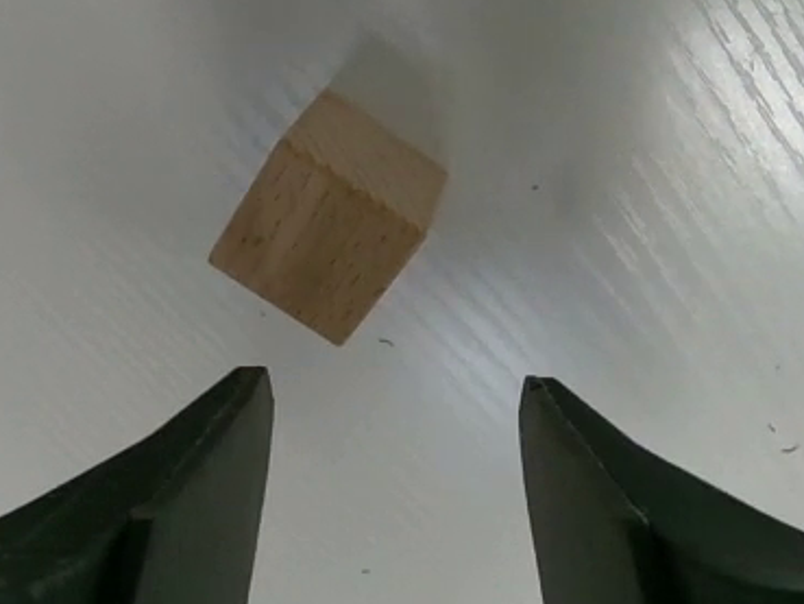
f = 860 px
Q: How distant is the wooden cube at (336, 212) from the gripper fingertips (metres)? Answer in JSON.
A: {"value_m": 0.033}
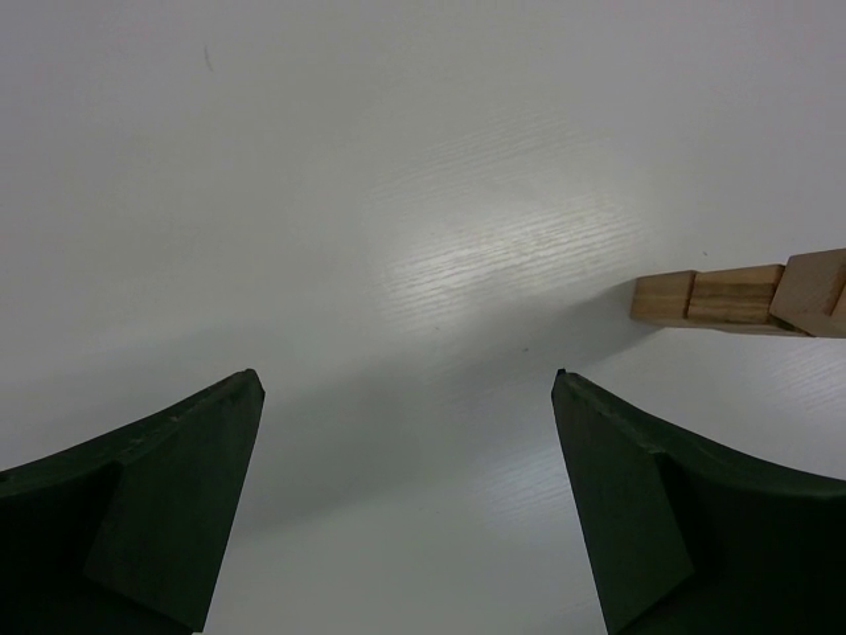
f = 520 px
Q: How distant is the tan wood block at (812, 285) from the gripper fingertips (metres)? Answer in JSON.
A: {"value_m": 0.189}
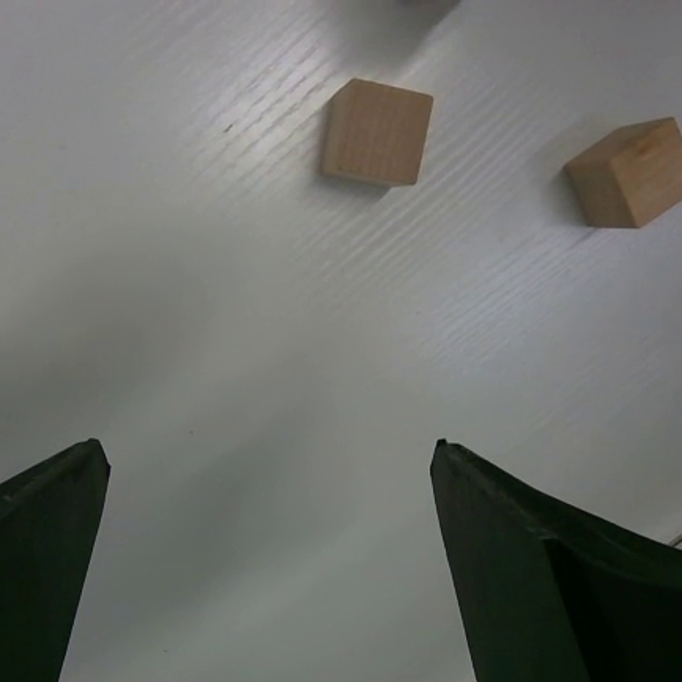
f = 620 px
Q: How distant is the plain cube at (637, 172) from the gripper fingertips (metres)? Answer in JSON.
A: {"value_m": 0.180}
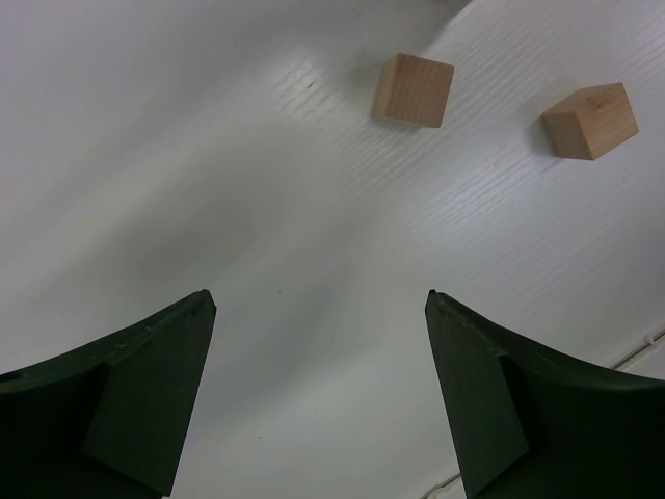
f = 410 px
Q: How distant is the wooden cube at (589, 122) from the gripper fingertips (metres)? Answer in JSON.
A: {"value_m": 0.176}
